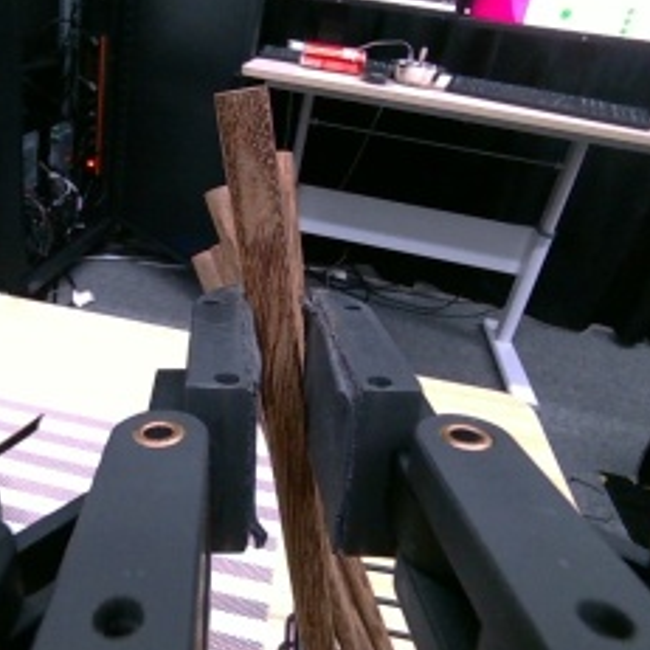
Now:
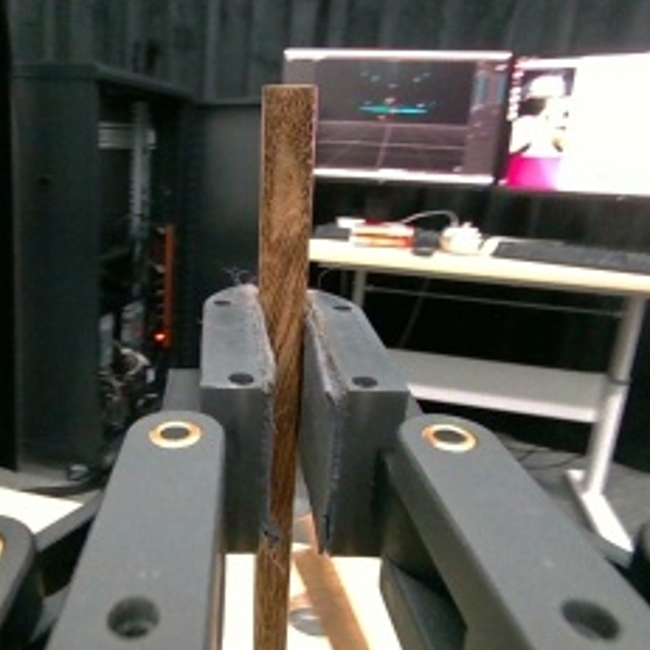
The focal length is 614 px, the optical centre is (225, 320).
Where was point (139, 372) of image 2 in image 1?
[68, 200]
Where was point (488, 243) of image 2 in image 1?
[443, 76]
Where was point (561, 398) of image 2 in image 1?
[490, 249]
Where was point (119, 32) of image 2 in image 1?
out of view
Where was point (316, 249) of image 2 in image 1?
[262, 67]
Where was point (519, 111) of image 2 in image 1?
out of view
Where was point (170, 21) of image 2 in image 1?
out of view
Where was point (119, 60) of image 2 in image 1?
out of view
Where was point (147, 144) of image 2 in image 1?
out of view
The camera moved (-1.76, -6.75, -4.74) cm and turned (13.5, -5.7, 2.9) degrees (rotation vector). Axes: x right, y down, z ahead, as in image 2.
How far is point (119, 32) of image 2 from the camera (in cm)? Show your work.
In image 1: out of view, so can't triangulate
Depth by eye ≈ 205.0 cm
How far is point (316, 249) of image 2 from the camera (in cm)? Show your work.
In image 1: (262, 67)
Lens distortion: small
Corrected for the turn = (262, 67) rotated by (-13.5, 5.7, -2.9) degrees = (311, 219)
Parallax in y = 219 - 249 = -30 px
Pixels from centre = 219 - 320 = -101 px
Depth = (focal length · move down - pixels from centre · move ahead) / parallax = (614 · (-6.75) - (-101) · (-4.74)) / (-30) = (-4144.5 - 478.74) / (-30) = -4623.24 / (-30) = 154.1 cm
